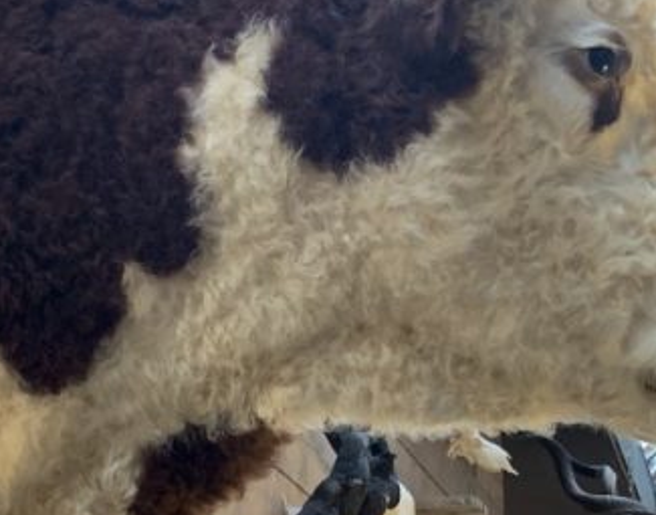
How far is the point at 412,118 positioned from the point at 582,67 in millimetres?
121

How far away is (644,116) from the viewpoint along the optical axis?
0.92 m

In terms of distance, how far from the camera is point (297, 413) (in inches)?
36.2

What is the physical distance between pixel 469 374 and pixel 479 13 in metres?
0.25

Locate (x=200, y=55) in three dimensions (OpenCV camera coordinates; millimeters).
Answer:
(-87, -137, 888)

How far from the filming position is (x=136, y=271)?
33.9 inches

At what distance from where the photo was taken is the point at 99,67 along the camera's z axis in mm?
873

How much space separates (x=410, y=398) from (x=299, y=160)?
7.2 inches

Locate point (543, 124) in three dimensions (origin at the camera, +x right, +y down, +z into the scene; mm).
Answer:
(145, -89, 894)

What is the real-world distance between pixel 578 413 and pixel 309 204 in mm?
237

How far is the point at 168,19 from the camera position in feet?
2.95

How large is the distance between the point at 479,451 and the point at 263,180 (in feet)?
6.00

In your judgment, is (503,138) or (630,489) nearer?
(503,138)

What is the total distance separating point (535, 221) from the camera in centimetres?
89

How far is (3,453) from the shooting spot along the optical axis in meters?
0.86

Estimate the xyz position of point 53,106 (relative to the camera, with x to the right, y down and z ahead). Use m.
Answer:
(-0.18, -0.10, 0.86)

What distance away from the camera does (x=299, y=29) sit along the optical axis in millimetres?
902

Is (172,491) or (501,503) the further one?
(501,503)

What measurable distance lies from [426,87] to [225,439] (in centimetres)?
28

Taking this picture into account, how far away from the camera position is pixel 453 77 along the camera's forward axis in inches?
35.1
